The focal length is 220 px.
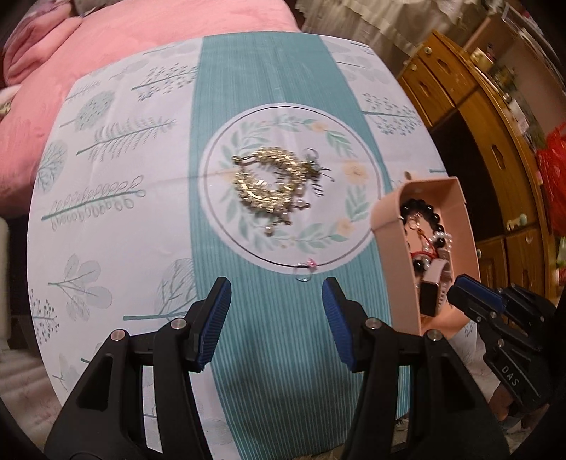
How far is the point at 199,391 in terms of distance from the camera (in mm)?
154

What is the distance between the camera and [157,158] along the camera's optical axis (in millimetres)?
208

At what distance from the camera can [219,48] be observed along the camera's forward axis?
271 millimetres

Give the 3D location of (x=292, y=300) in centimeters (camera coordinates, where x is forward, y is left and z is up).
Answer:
(19.1, -1.3, -7.1)

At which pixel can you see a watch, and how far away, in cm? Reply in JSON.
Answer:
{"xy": [433, 293], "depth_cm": 17.0}

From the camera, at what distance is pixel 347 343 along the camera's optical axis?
0.07 meters

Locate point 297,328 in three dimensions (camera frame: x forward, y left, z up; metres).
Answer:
(0.184, -0.018, -0.098)

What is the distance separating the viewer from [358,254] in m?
0.21

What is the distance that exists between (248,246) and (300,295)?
6.6 centimetres

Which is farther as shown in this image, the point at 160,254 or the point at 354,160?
the point at 354,160

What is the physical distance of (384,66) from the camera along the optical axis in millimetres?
322

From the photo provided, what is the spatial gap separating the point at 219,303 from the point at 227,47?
38.4 centimetres

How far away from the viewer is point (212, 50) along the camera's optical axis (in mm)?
268

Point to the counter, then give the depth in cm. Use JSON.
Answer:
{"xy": [117, 219], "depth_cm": 18.5}

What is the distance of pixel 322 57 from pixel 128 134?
0.33 meters

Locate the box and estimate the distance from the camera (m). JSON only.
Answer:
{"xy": [385, 226], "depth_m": 0.197}

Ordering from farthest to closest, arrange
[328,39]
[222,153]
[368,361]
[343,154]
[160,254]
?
[328,39], [343,154], [222,153], [160,254], [368,361]

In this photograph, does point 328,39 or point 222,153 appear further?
point 328,39

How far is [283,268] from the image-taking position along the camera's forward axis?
19.7cm

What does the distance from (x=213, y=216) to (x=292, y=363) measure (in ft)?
0.53
